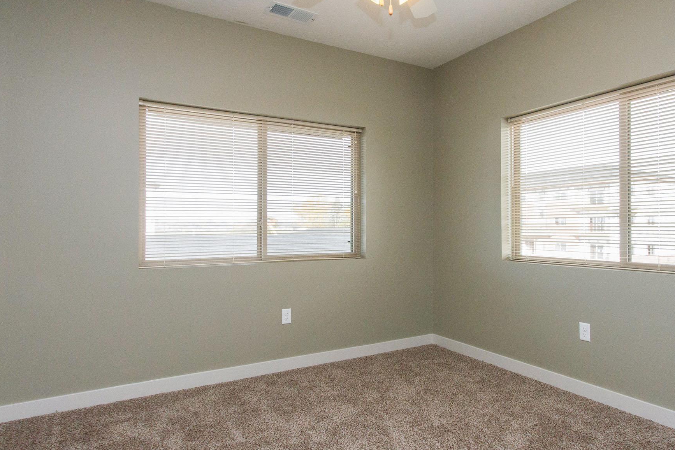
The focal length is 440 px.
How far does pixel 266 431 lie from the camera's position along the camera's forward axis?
2353 millimetres

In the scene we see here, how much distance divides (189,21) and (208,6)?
190 mm

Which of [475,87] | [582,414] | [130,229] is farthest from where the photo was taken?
[475,87]

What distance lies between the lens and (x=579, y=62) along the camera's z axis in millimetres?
2748

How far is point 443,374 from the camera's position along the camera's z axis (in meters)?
3.17

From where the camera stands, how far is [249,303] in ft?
10.7

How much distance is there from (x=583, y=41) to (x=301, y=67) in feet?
6.60

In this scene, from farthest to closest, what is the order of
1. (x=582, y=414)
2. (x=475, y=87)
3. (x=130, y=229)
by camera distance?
(x=475, y=87) → (x=130, y=229) → (x=582, y=414)

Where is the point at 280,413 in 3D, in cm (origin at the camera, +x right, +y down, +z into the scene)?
(-33, 110, 258)

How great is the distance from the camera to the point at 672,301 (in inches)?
89.1

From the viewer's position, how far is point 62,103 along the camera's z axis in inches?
108

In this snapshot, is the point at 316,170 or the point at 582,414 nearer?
the point at 582,414

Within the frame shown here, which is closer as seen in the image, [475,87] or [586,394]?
[586,394]

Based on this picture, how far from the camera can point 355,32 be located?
3305 mm

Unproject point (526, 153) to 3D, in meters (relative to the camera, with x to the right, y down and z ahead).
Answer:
(1.45, -0.55, 3.25)

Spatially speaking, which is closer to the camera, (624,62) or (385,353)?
(624,62)

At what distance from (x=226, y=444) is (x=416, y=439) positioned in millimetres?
957

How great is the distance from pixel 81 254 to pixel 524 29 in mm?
3347

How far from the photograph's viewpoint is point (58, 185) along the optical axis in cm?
272

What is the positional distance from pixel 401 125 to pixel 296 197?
1.21m

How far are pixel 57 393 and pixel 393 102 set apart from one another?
3231mm

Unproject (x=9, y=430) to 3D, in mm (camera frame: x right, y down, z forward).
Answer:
(-1738, 1096, 2470)

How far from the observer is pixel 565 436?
218 centimetres
